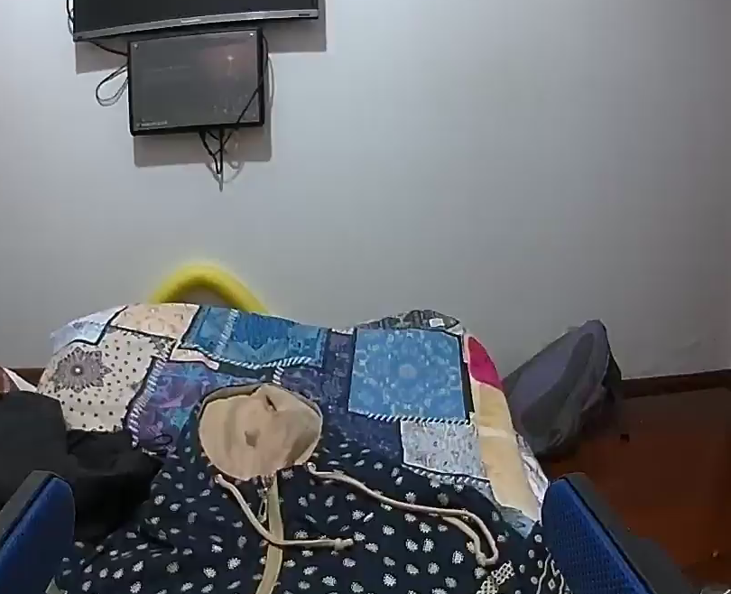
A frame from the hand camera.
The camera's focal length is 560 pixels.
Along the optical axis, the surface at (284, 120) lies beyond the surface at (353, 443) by 3.1 ft.
